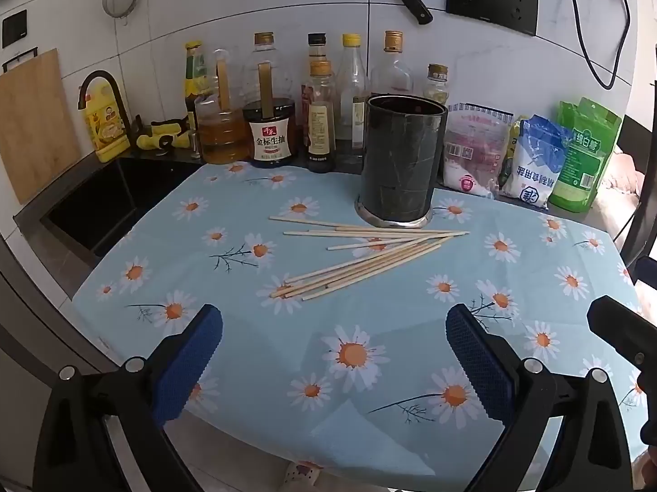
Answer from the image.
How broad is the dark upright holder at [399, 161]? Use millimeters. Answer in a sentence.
For the dark upright holder at [399, 161], the width is 96 mm.

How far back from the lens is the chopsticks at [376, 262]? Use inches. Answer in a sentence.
The distance from the camera to the chopsticks at [376, 262] is 13.2 in.

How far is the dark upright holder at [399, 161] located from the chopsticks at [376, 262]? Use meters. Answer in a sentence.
The straight-line distance between the dark upright holder at [399, 161] and the chopsticks at [376, 262] is 0.125 m.

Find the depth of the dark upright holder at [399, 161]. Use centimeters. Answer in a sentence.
Along the camera's viewing axis, the dark upright holder at [399, 161] is 32.0 cm out.

